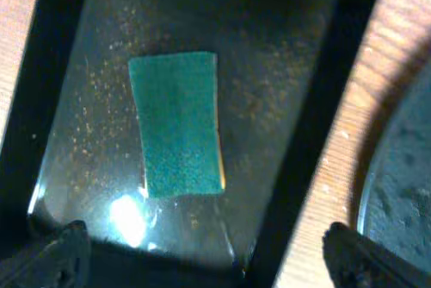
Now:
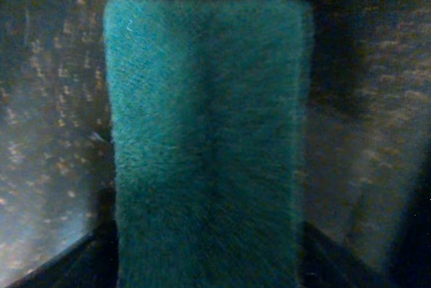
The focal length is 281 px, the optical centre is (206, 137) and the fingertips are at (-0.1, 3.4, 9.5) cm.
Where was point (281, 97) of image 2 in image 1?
[207, 94]
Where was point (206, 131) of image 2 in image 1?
[176, 112]
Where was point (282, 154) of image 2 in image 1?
[209, 120]
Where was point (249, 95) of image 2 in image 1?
[193, 94]
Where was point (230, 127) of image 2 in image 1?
[186, 109]
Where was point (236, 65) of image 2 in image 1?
[186, 83]
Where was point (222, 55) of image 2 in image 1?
[180, 79]
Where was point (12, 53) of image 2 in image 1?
[81, 78]
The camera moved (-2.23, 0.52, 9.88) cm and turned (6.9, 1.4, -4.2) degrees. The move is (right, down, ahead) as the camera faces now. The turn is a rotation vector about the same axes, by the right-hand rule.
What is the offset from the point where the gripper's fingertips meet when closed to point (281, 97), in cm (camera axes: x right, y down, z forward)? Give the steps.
In image 1: (207, 94)
Lens distortion: small
Without the rotation = (207, 94) rotated by (-6.9, -1.4, 4.2) degrees = (202, 128)
Disparity in x = 202 - 281 = -79 px
Pixels from centre = 202 - 206 = -4 px
Depth = (focal length * move right - pixels from centre * move ahead) / disparity = (281 * (-2.23) - (-4) * 9.88) / (-79) = (-626.63 - (-39.52)) / (-79) = -587.11 / (-79) = 7.4 cm
Right of the camera = (x - centre x) * depth / focal length = (281 - 206) * 7.4 / 281 = 2.0 cm
Down from the camera = (y - centre y) * depth / focal length = (97 - 137) * 7.4 / 281 = -1.1 cm
Offset = (right, down, depth) - fingertips = (2.0, -1.1, 7.4) - (-0.1, 3.4, 9.5) = (2.1, -4.5, -2.1) cm
Between the fingers? no
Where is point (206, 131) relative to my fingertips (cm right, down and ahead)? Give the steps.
In image 1: (176, 112)
Lens distortion: small
Without the rotation = (176, 112) rotated by (-6.9, -1.4, 4.2) degrees = (170, 143)
Disparity in x = 170 - 206 = -36 px
Pixels from centre = 170 - 206 = -36 px
Depth = (focal length * move right - pixels from centre * move ahead) / disparity = (281 * (-2.23) - (-36) * 9.88) / (-36) = (-626.63 - (-355.68)) / (-36) = -270.95 / (-36) = 7.5 cm
Right of the camera = (x - centre x) * depth / focal length = (206 - 206) * 7.5 / 281 = 0.0 cm
Down from the camera = (y - centre y) * depth / focal length = (131 - 137) * 7.5 / 281 = -0.2 cm
Offset = (right, down, depth) - fingertips = (0.0, -0.2, 7.5) - (-0.1, 3.4, 9.5) = (0.1, -3.6, -2.0) cm
Between the fingers? no
